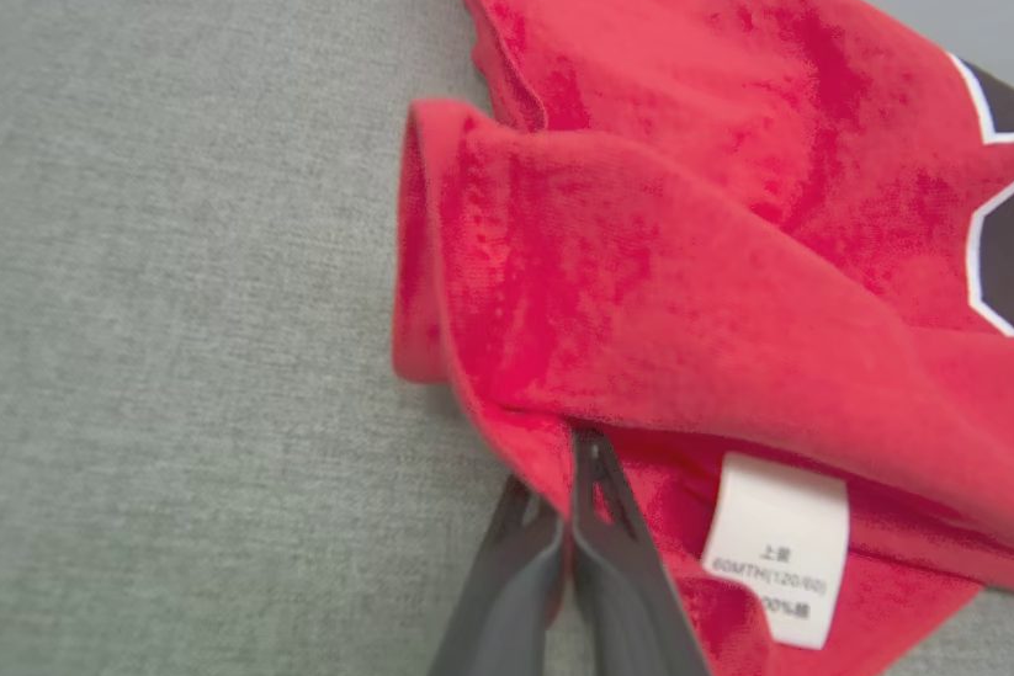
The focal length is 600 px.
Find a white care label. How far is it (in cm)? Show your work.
Pixel: (778, 530)
Opposite edges: (709, 537), (842, 566)
Size in the image = √((842 − 709)² + (566 − 537)²) = 136 px
Real size ≈ 2.5 cm
Distance = focal length × real size / size in the image = 600 × 2.5 / 136 = 11.0 cm
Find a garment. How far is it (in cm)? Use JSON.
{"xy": [778, 249], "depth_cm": 9.2}
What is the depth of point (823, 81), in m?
0.167
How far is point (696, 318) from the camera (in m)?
0.091
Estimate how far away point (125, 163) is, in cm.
13.0
